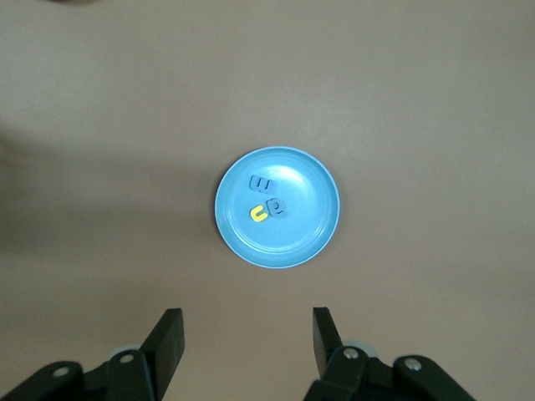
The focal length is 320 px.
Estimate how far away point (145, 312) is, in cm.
56.3
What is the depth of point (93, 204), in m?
0.53
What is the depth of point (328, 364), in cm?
11.5
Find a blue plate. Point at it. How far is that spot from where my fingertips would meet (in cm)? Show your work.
Where the fingertips would meet: pixel (248, 319), depth ≈ 16.4 cm
Blue plate: pixel (277, 198), depth ≈ 52.6 cm
Forward = object depth - fingertip depth = 52.6 - 16.4 = 36.2 cm
Right of the fingertips ≈ 2.5 cm
Down from the fingertips ≈ -6.5 cm
Total distance = √(forward² + right² + down²) = √(36.2² + 2.5² + (-6.5)²) = 36.9 cm
